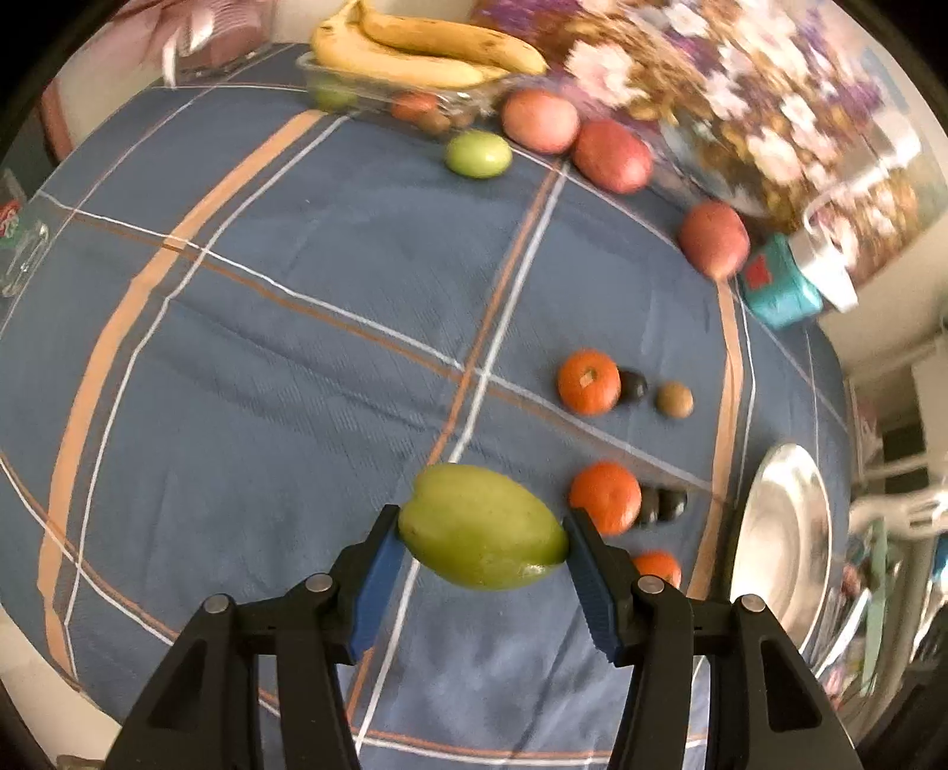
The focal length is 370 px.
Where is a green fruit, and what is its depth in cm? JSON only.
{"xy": [468, 522], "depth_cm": 8.7}
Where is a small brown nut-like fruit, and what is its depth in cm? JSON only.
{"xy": [676, 402], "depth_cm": 18.1}
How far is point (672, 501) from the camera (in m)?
0.172
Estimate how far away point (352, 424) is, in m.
0.154
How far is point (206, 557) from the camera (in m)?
0.121
